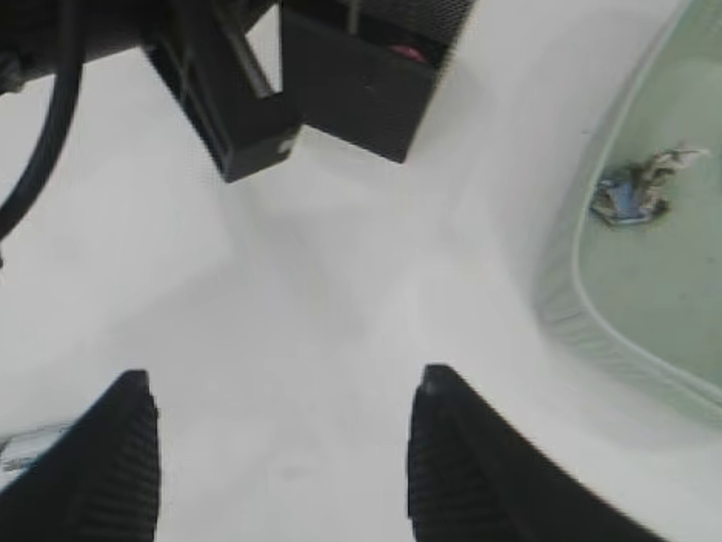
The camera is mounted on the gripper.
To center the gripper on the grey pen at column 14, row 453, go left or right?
Should be left.
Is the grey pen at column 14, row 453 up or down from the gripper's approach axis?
Move the gripper down.
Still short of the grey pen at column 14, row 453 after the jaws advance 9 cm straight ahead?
yes
